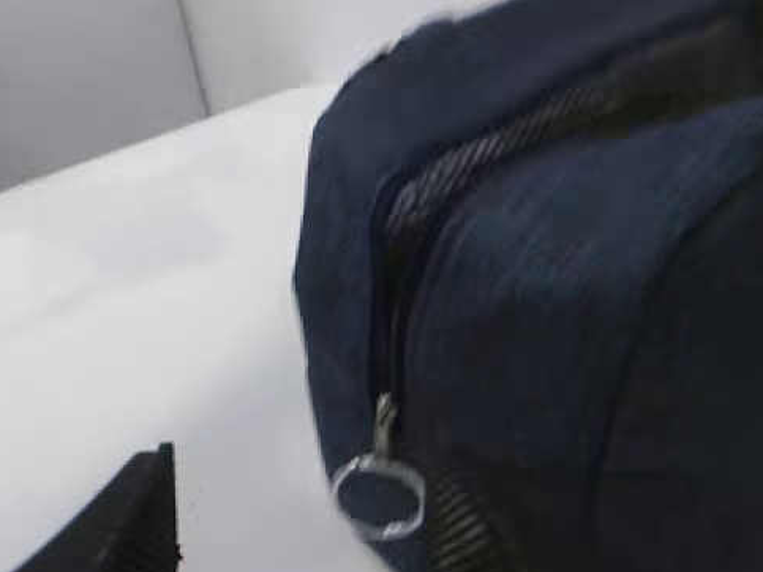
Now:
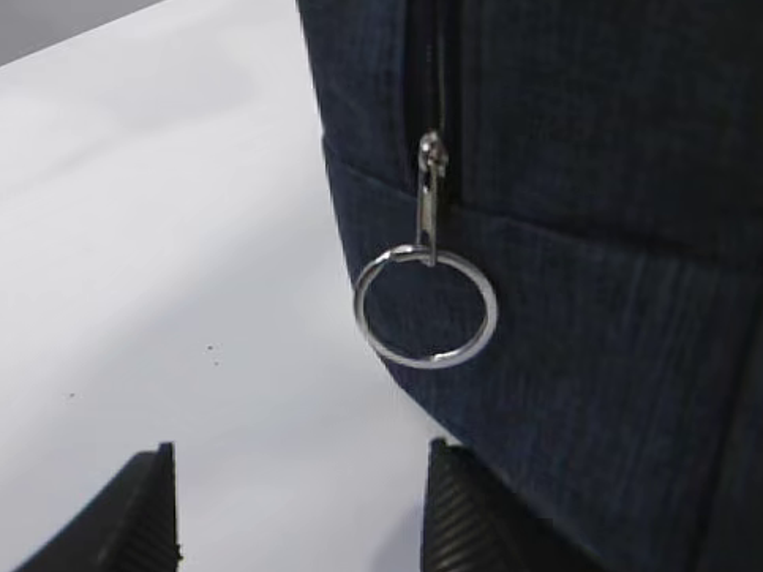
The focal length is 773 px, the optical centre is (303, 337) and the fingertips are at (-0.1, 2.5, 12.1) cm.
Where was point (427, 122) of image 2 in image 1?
[382, 386]
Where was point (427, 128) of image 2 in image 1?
[383, 390]
